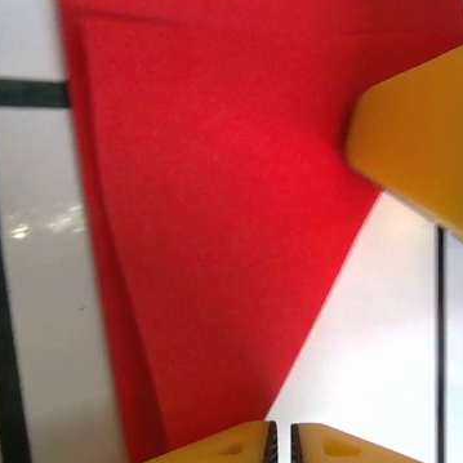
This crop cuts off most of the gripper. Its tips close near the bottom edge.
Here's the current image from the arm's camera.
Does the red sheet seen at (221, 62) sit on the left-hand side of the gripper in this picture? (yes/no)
Yes

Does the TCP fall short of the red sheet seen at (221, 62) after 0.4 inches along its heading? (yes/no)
Yes

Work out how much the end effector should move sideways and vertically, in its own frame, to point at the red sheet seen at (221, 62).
0.4 inches to the left and 2.5 inches up

